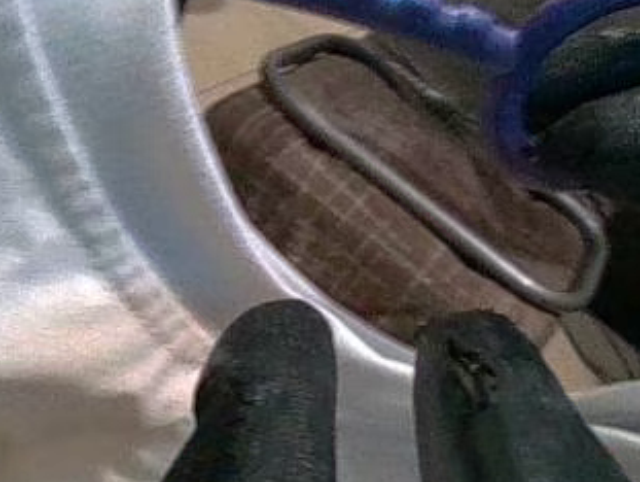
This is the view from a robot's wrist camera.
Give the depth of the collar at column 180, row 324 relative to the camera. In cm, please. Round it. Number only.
13
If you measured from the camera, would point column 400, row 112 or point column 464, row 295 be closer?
point column 464, row 295
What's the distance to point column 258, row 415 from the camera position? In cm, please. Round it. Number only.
7
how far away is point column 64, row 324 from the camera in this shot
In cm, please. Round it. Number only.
12
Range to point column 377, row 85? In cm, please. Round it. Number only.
105
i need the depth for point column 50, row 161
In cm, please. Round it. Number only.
11
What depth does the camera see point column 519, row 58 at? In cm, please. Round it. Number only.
13
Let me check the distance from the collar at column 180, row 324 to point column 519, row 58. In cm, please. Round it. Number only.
7
